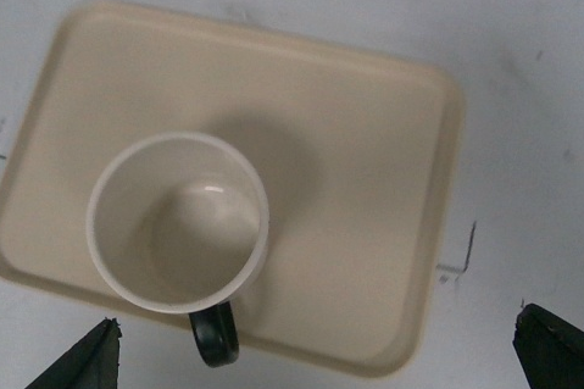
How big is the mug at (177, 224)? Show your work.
Physical size ≈ 9.5 cm
Edge pixels: (154, 310), (203, 134)
Apparent size = √((203 − 154)² + (310 − 134)²) = 183 px
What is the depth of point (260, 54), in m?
0.362
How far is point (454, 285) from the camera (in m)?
0.321
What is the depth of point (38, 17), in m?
0.383
